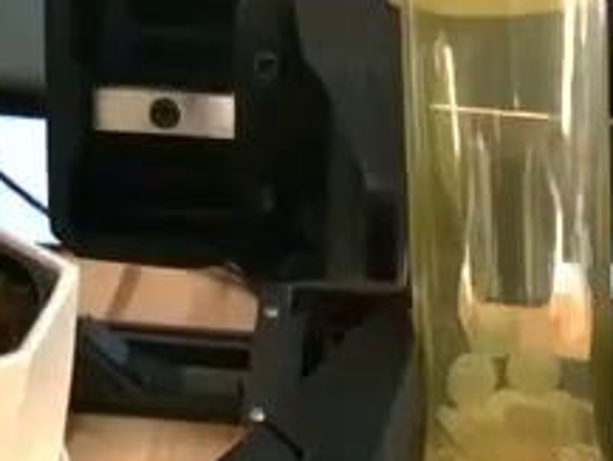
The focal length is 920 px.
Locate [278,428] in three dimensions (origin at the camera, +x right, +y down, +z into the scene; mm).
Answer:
(-2, 16, 75)

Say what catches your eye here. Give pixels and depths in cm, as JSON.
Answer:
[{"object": "yellow medicine bottle", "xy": [512, 244], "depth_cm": 9.6}]

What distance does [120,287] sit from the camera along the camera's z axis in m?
0.720

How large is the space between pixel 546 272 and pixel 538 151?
0.043ft

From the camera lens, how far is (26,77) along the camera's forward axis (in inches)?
34.73

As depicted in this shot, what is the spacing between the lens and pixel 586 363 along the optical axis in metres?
0.096

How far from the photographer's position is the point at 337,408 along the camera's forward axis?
0.078 metres

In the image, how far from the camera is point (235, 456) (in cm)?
7.1

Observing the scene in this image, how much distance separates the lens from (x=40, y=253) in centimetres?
51.7

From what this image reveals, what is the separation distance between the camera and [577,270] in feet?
0.317

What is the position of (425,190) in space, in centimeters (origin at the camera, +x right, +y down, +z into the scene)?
(1.3, -0.4, 9.9)

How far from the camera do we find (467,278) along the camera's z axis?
9.7 cm

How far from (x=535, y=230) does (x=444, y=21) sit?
2.4cm

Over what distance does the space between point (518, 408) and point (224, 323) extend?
60.0 centimetres
